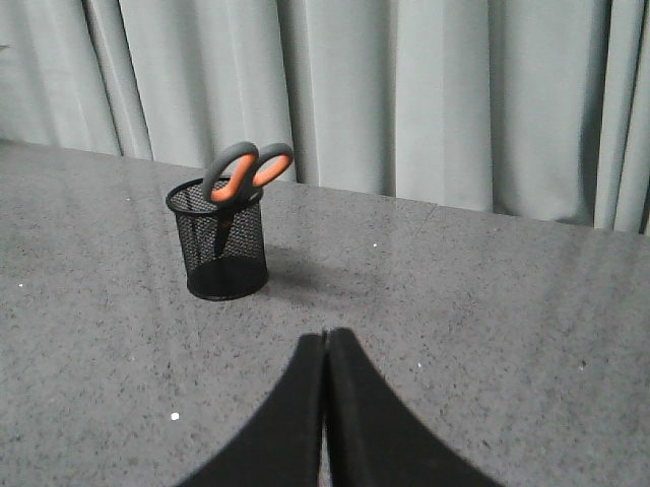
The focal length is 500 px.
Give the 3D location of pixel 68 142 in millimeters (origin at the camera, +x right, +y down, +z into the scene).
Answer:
(-482, -167, 928)

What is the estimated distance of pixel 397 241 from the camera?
570mm

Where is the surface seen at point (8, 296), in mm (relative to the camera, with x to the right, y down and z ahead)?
(-317, 63, 496)

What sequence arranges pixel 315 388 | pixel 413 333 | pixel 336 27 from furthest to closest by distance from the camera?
1. pixel 336 27
2. pixel 413 333
3. pixel 315 388

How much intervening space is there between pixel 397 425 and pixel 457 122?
562 millimetres

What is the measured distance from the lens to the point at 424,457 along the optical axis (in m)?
0.066

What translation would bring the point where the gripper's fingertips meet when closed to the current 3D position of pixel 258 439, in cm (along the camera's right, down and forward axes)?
(-1.1, -0.2, -4.6)

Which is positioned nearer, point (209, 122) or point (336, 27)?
point (336, 27)

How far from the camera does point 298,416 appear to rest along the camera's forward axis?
0.077 meters

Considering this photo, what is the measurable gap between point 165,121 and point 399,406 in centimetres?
79.3

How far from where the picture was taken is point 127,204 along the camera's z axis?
2.261ft

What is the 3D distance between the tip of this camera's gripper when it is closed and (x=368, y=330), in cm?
32.1

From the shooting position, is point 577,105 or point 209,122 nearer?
point 577,105

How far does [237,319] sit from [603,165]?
43.9 cm

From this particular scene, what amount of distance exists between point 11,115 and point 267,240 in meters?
0.711

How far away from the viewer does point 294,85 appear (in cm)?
69.9

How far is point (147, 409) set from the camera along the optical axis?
36.2 centimetres

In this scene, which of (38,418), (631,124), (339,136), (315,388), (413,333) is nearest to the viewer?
(315,388)

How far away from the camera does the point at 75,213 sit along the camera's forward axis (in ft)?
2.190

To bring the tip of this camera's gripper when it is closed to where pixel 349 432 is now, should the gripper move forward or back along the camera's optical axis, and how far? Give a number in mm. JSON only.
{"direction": "back", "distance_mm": 44}

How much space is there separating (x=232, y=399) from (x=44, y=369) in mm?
161

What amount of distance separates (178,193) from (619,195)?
48.7 cm

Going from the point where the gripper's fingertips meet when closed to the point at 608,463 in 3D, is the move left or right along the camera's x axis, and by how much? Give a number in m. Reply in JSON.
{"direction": "right", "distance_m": 0.173}

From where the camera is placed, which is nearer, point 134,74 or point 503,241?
point 503,241

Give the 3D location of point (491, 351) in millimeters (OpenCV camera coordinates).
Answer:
(131, 96, 404)

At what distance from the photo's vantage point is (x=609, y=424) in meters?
0.337

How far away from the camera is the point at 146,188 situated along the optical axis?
2.424 ft
